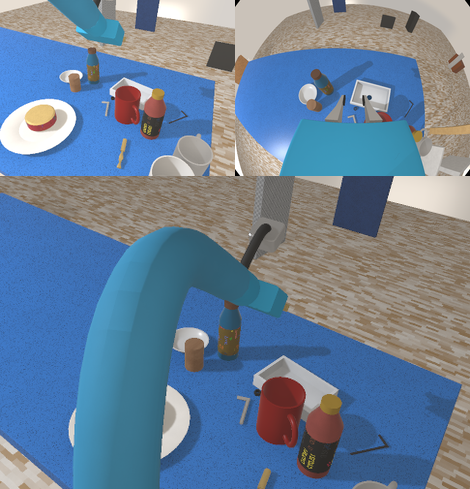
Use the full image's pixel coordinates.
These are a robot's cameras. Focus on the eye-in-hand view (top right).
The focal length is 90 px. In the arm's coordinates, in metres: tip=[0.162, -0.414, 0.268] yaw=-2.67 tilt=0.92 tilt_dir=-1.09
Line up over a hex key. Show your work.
Hex key: at (353, 117)
Where the gripper would land, going straight down: (354, 111)
Error right in the image ≈ -0.004 m
Error up in the image ≈ -0.024 m
Image right, in the arm's axes = (cos(yaw), sin(yaw)) = (cos(-2.67), sin(-2.67)) = (-0.891, -0.454)
Image up, in the arm's axes = (-sin(yaw), cos(yaw)) = (0.454, -0.891)
Move = error right × image right + error up × image up = -0.004 × (-0.891, -0.454) + (-0.024) × (0.454, -0.891) = (-0.007, 0.023) m
Target = tip + move = (0.162, -0.414) + (-0.007, 0.023) = (0.155, -0.391) m
Length of the move = √((-0.007)² + 0.023²) = 0.024 m
Already lined up (within 0.02 m)? 0.024 ≥ 0.02, so no
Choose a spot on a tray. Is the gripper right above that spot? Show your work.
Tray: at (374, 92)
Where the gripper would land, going straight down: (354, 111)
Error right in the image ≈ 0.082 m
Error up in the image ≈ 0.076 m
Image right, in the arm's axes = (cos(yaw), sin(yaw)) = (cos(-2.67), sin(-2.67)) = (-0.891, -0.454)
Image up, in the arm's axes = (-sin(yaw), cos(yaw)) = (0.454, -0.891)
Move = error right × image right + error up × image up = 0.082 × (-0.891, -0.454) + 0.076 × (0.454, -0.891) = (-0.039, -0.105) m
Target = tip + move = (0.162, -0.414) + (-0.039, -0.105) = (0.123, -0.519) m
Length of the move = √((-0.039)² + (-0.105)²) = 0.112 m
Lined up (within 0.02 m)? 0.112 ≥ 0.02, so no
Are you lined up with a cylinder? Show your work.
Cylinder: at (314, 105)
Where the gripper would land, going straight down: (354, 111)
Error right in the image ≈ -0.138 m
Error up in the image ≈ 0.007 m
Image right, in the arm's axes = (cos(yaw), sin(yaw)) = (cos(-2.67), sin(-2.67)) = (-0.891, -0.454)
Image up, in the arm's axes = (-sin(yaw), cos(yaw)) = (0.454, -0.891)
Move = error right × image right + error up × image up = -0.138 × (-0.891, -0.454) + 0.007 × (0.454, -0.891) = (0.126, 0.056) m
Target = tip + move = (0.162, -0.414) + (0.126, 0.056) = (0.288, -0.358) m
Length of the move = √(0.126² + 0.056²) = 0.138 m
Lined up (within 0.02 m)? 0.138 ≥ 0.02, so no
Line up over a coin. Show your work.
Coin: at (369, 97)
Where the gripper would land, going straight down: (354, 111)
Error right in the image ≈ 0.059 m
Error up in the image ≈ 0.053 m
Image right, in the arm's axes = (cos(yaw), sin(yaw)) = (cos(-2.67), sin(-2.67)) = (-0.891, -0.454)
Image up, in the arm's axes = (-sin(yaw), cos(yaw)) = (0.454, -0.891)
Move = error right × image right + error up × image up = 0.059 × (-0.891, -0.454) + 0.053 × (0.454, -0.891) = (-0.029, -0.074) m
Target = tip + move = (0.162, -0.414) + (-0.029, -0.074) = (0.133, -0.488) m
Length of the move = √((-0.029)² + (-0.074)²) = 0.079 m
Already lined up (within 0.02 m)? 0.079 ≥ 0.02, so no
